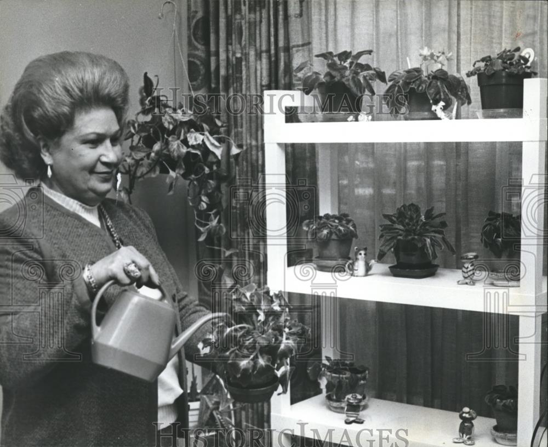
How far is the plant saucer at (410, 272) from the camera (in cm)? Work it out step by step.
Opposite edges: (389, 271), (437, 270)
True size ≈ 14.0 cm
Size in pixels = √((437 - 389)² + (271 - 270)²) = 48 px
Focal length ≈ 710 px
Depth = focal length × true size / size in pixels = 710 × 14.0 / 48 = 207.1 cm
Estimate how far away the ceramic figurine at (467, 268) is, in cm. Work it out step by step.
Opposite edges: (469, 252), (466, 284)
True size ≈ 9.2 cm
Size in pixels = √((469 - 466)² + (284 - 252)²) = 32 px
Depth = focal length × true size / size in pixels = 710 × 9.2 / 32 = 204.1 cm
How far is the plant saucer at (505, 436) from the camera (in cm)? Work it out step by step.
Opposite edges: (490, 431), (516, 442)
True size ≈ 8.0 cm
Size in pixels = √((516 - 490)² + (442 - 431)²) = 28 px
Depth = focal length × true size / size in pixels = 710 × 8.0 / 28 = 202.9 cm
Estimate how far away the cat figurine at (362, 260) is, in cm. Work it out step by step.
Opposite edges: (367, 247), (351, 275)
True size ≈ 9.7 cm
Size in pixels = √((367 - 351)² + (275 - 247)²) = 32 px
Depth = focal length × true size / size in pixels = 710 × 9.7 / 32 = 215.2 cm
